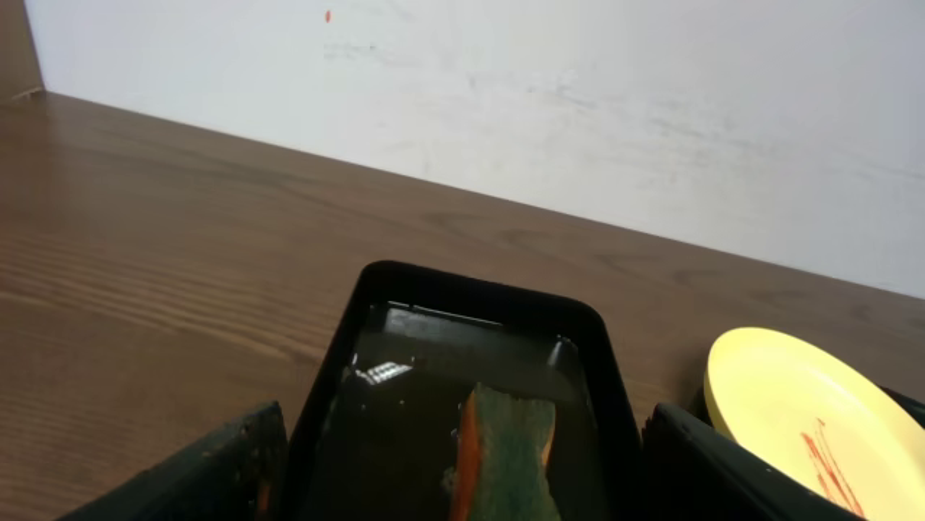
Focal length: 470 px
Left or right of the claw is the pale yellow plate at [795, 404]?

Right

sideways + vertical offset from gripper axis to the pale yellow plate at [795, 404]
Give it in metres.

Right by 0.249 m; down by 0.180 m

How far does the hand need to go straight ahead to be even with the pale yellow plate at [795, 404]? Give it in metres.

Approx. 0.198 m

